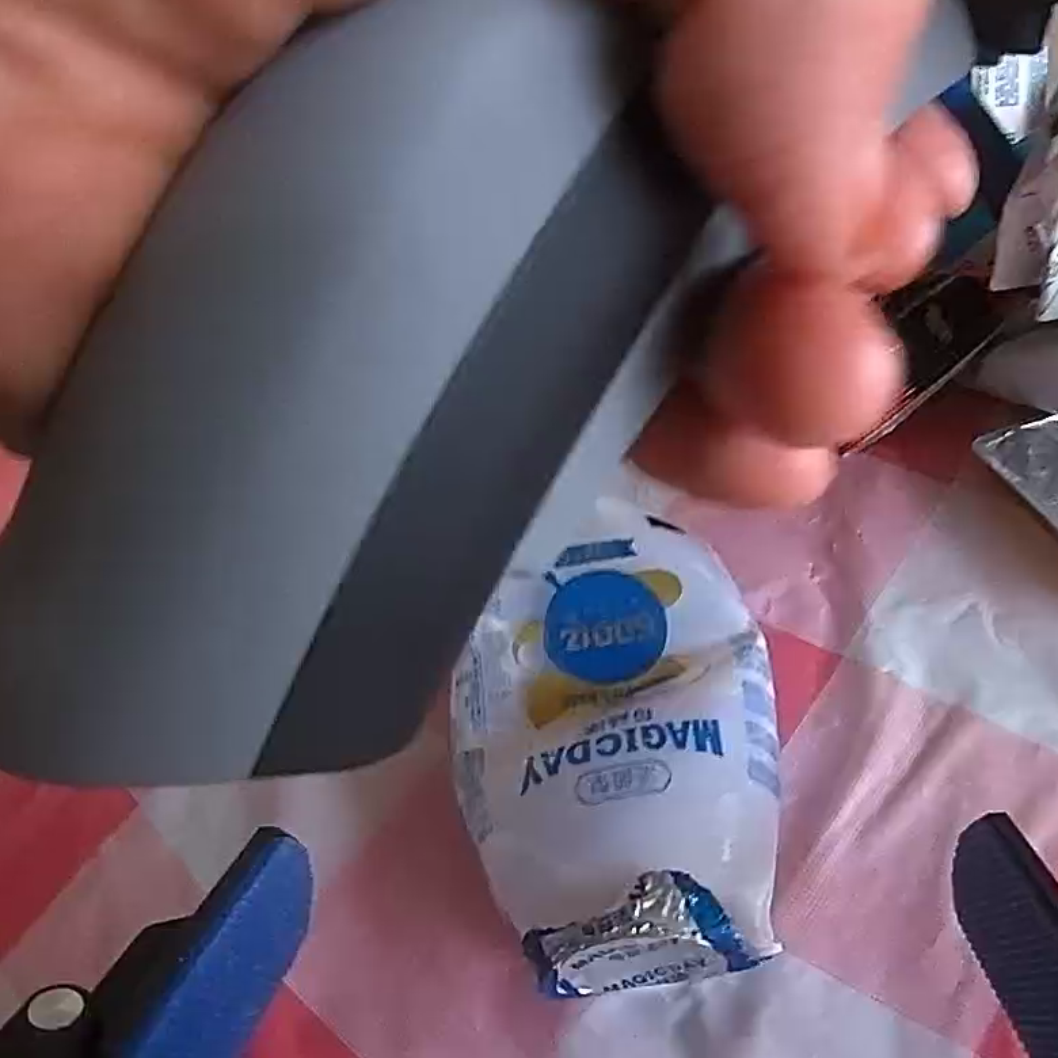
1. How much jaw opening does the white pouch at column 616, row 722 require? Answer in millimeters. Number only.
55
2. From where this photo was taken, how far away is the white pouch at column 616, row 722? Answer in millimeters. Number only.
132
